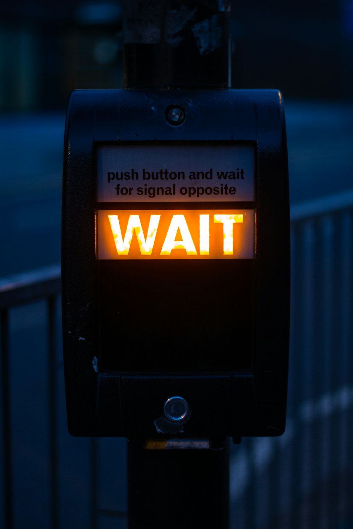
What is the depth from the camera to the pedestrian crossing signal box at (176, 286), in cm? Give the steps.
Edge pixels: (178, 89), (178, 438)
Physical size across the line of sight ≈ 31.0 cm
Size in pixels = 438 − 89 = 349 px
Focal length ≈ 2040 px
Distance = focal length × physical size ÷ size in pixels = 2040 × 31.0 ÷ 349 = 181.2 cm
